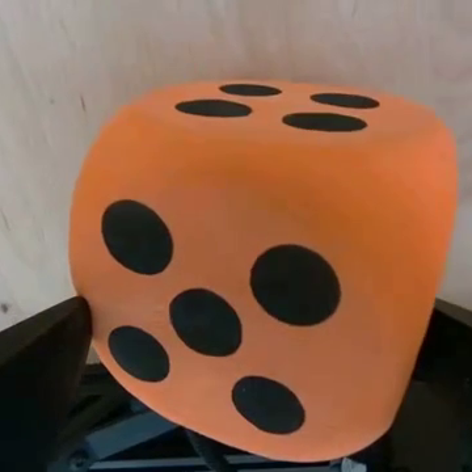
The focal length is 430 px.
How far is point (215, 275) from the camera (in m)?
0.08
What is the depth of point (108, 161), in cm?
8.9
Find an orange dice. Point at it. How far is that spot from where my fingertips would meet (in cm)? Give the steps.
Where the fingertips would meet: at (247, 310), depth ≈ 10.9 cm
Orange dice: at (264, 209), depth ≈ 7.5 cm
Ahead = object depth - fingertip depth = 7.5 - 10.9 = -3.4 cm
Right of the fingertips ≈ 0.0 cm
Down from the fingertips ≈ -2.4 cm
Total distance = √(ahead² + right² + down²) = √((-3.4)² + 0.0² + (-2.4)²) = 4.2 cm
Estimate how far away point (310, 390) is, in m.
0.09
